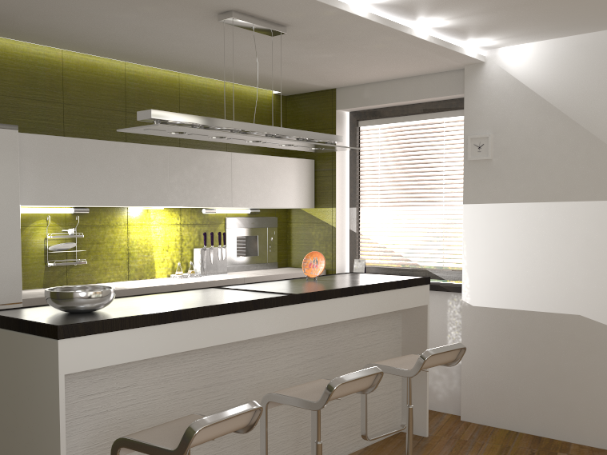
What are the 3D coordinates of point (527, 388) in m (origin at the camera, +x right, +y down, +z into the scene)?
(1.59, 1.15, 5.10)

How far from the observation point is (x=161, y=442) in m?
2.51

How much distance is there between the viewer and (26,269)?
14.9 feet

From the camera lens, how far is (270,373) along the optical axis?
4.00 meters

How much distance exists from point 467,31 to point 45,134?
2.85m

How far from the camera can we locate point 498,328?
5.23m

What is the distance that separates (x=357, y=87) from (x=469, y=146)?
1238 millimetres

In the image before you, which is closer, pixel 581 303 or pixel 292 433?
pixel 292 433

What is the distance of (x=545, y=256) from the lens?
502cm

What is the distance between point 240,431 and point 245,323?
0.85 m

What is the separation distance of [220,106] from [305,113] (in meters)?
0.89

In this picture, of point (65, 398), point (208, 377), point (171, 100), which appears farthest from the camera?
point (171, 100)

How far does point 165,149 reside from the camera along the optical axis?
16.5 ft

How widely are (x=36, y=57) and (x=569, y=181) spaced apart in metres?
3.64

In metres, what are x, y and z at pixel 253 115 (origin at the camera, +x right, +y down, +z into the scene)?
(-0.44, -0.98, 6.24)

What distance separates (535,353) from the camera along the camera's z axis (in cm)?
506

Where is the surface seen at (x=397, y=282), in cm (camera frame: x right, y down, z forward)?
(61, 36, 465)

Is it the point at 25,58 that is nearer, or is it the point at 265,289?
the point at 265,289

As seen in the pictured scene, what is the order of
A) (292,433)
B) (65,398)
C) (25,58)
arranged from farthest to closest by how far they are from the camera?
(25,58), (292,433), (65,398)

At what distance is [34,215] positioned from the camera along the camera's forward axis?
15.0 ft

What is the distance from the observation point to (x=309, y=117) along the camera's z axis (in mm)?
6429

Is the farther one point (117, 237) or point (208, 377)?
point (117, 237)

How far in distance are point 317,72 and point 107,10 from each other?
208cm
